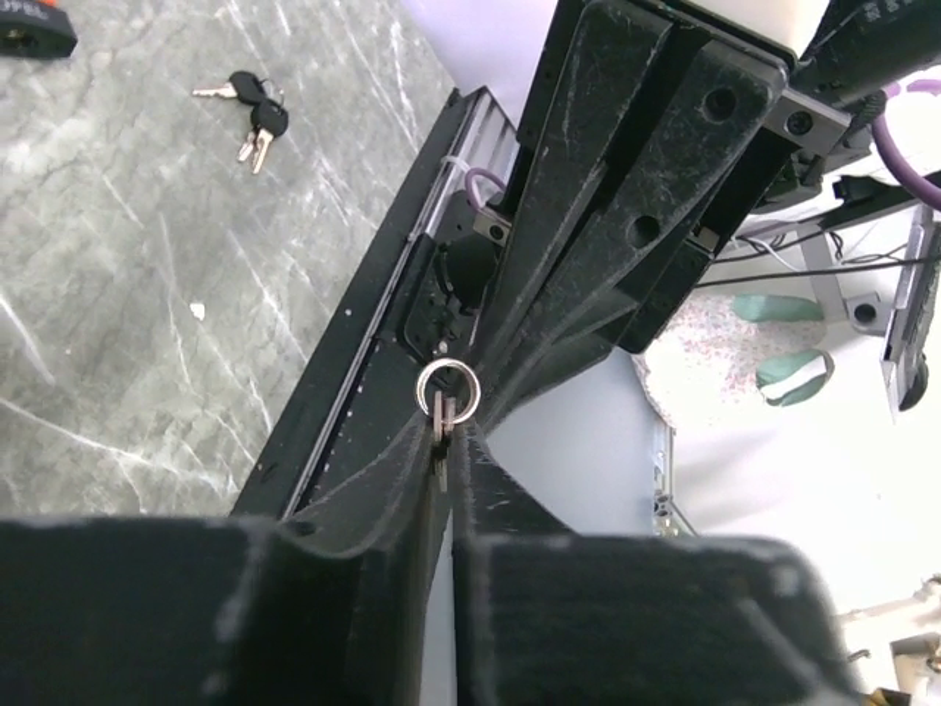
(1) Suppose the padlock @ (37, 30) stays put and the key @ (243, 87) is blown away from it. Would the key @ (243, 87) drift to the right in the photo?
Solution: Yes
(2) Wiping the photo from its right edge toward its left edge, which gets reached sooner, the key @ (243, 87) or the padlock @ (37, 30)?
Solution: The key
